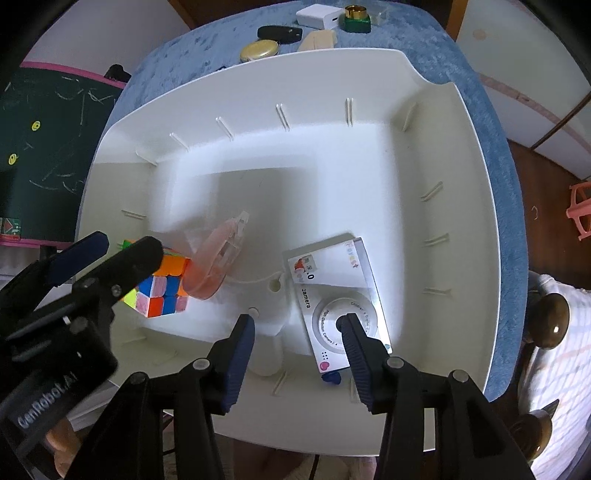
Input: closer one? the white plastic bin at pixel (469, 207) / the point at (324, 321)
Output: the white plastic bin at pixel (469, 207)
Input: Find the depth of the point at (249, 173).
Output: 18.9 centimetres
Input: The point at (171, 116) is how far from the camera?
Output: 14.8 centimetres
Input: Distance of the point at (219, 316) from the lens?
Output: 18.6 centimetres
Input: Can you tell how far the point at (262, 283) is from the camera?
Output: 16.3 centimetres
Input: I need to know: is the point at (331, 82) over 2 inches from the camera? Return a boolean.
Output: true
